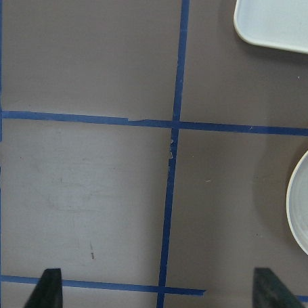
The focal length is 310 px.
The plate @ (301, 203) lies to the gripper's right.
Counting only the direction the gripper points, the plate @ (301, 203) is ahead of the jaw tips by 10 inches.
